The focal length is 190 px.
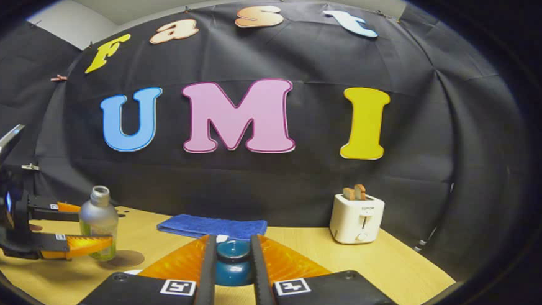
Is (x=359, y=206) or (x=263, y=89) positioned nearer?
(x=359, y=206)

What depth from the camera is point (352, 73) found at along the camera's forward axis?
20.88 inches

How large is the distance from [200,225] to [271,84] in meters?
0.57

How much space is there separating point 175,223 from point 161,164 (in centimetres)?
24.8

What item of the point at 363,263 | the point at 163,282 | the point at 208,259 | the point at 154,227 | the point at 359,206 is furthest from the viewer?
the point at 154,227

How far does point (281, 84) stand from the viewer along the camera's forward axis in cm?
54.5

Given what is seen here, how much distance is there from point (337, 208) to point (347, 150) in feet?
0.66

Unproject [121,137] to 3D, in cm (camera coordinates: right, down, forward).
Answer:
(-58.1, -9.1, 56.8)

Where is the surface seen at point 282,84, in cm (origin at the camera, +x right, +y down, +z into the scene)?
(4.6, -23.7, 54.5)

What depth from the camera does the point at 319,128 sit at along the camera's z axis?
0.56 metres

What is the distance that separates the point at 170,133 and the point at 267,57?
0.45 m

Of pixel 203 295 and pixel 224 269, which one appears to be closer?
pixel 203 295

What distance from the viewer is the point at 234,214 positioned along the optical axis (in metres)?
0.61

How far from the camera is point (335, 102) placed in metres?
0.54

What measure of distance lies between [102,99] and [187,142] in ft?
1.69

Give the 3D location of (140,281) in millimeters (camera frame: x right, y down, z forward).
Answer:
(-55, 64, 47)

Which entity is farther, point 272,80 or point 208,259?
point 272,80

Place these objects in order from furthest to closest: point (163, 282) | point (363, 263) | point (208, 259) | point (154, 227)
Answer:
1. point (154, 227)
2. point (363, 263)
3. point (208, 259)
4. point (163, 282)

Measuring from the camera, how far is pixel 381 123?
1.770 feet

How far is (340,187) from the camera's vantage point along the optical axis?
0.57m

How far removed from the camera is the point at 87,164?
1.852 ft

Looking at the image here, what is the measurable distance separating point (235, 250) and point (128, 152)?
70.7cm

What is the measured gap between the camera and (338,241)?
459 mm
